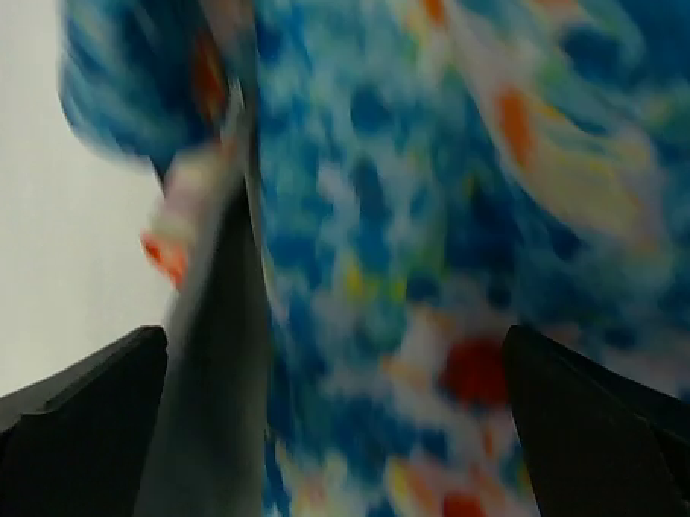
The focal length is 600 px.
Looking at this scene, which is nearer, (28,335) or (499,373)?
(499,373)

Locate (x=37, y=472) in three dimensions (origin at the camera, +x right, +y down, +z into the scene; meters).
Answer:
(-0.045, 0.031, 0.086)

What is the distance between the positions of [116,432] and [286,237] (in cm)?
5.5

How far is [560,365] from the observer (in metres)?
0.115

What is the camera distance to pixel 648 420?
8.6cm

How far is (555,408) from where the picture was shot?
115mm

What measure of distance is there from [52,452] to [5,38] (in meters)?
0.449

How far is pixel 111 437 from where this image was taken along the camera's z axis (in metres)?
0.114

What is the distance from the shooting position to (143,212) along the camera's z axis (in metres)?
0.378

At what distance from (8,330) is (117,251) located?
0.301ft

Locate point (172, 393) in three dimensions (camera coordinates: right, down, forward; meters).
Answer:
(-0.048, 0.038, 0.165)

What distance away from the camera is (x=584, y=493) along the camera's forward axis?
0.337ft

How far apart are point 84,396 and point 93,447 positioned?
1.1 cm

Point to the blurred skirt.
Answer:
(456, 198)

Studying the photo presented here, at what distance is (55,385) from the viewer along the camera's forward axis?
0.338 feet

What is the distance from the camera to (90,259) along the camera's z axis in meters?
0.381
